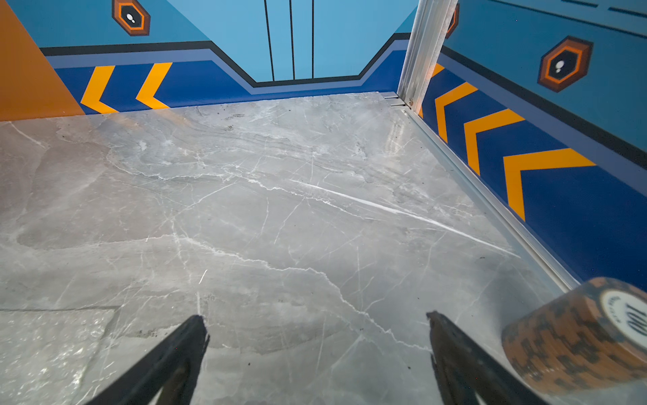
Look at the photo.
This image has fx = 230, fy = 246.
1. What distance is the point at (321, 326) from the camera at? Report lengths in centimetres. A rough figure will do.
16 cm
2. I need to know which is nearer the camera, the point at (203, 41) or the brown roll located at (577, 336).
the brown roll located at (577, 336)
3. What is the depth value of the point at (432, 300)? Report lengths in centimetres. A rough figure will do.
18 cm
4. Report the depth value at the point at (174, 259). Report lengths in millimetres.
195 mm
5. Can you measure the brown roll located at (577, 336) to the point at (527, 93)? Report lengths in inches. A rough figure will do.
11 in
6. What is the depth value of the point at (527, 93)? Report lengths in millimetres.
271 mm
